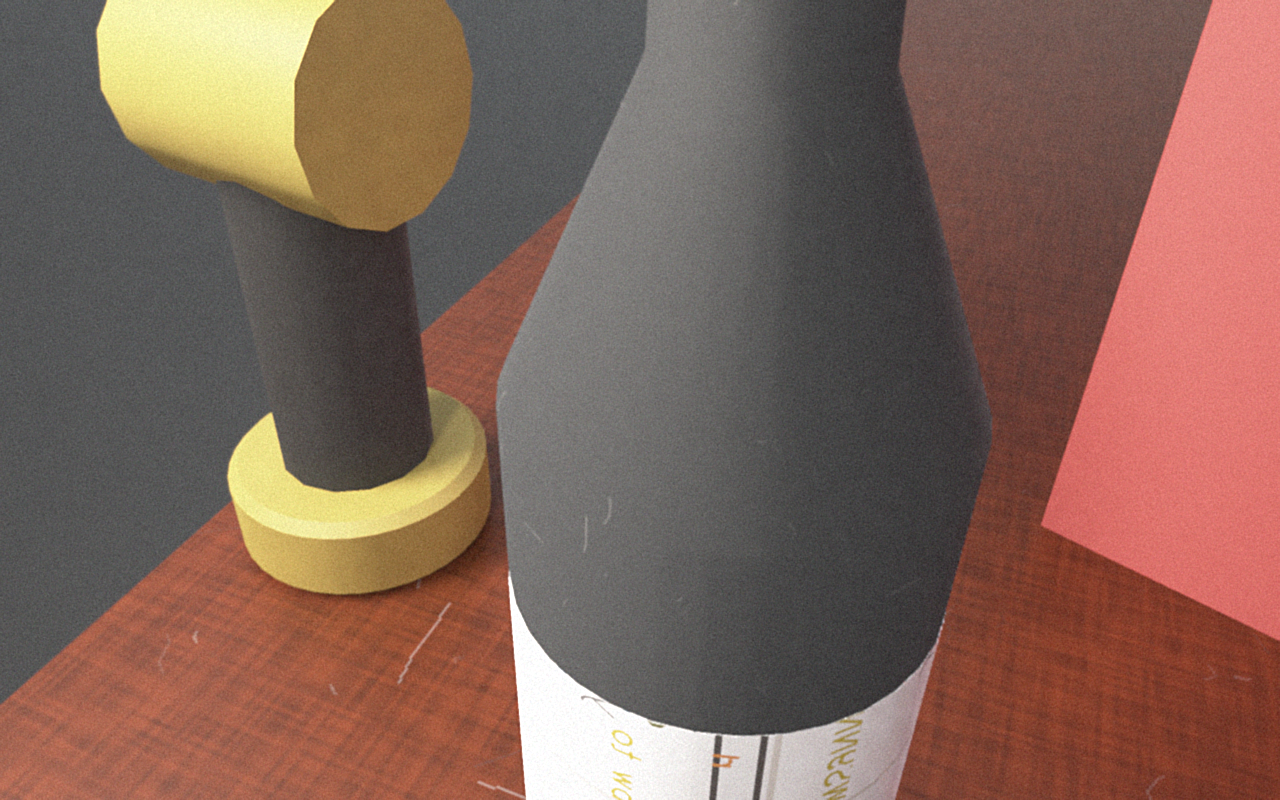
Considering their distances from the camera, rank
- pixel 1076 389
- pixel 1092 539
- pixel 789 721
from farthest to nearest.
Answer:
pixel 1076 389, pixel 1092 539, pixel 789 721

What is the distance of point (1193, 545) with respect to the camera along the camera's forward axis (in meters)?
0.369

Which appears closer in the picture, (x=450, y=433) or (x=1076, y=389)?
(x=450, y=433)

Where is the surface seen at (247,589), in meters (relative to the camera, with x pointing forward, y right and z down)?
(0.375, -0.144, 0.070)

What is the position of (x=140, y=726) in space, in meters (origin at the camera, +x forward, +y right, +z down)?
(0.325, -0.160, 0.104)

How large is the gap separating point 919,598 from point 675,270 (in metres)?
0.060

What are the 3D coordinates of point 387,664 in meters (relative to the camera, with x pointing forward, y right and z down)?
(0.347, -0.086, 0.090)

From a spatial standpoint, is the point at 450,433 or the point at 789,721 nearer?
the point at 789,721

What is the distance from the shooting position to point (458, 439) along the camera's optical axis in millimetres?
393

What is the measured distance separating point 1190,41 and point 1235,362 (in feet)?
2.616

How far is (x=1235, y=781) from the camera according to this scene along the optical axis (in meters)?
0.316

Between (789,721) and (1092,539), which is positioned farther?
(1092,539)

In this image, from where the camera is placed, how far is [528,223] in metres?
2.512

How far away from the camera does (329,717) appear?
32.9 cm

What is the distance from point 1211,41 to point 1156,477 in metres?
0.151

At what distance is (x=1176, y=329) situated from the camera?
340mm

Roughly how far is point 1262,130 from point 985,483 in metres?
0.179

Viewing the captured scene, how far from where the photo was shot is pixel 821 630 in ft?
0.451

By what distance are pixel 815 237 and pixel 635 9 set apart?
431.9 cm

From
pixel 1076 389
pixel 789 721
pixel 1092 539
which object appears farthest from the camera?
pixel 1076 389

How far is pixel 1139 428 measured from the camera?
14.34 inches

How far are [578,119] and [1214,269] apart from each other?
2.922 m

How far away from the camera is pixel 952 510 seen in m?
0.138
